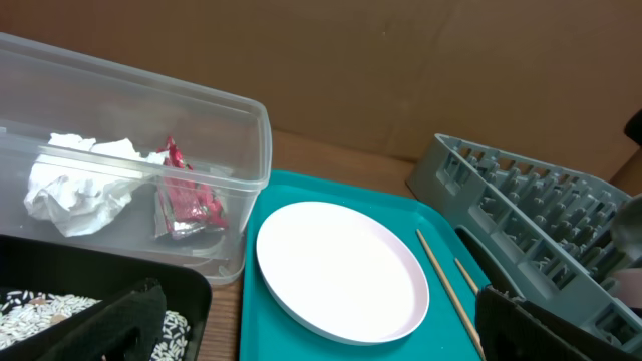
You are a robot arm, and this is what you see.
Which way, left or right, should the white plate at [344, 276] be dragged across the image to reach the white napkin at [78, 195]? Left.
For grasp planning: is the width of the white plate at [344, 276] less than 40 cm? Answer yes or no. Yes.
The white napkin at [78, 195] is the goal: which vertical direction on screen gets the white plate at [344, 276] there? Up.
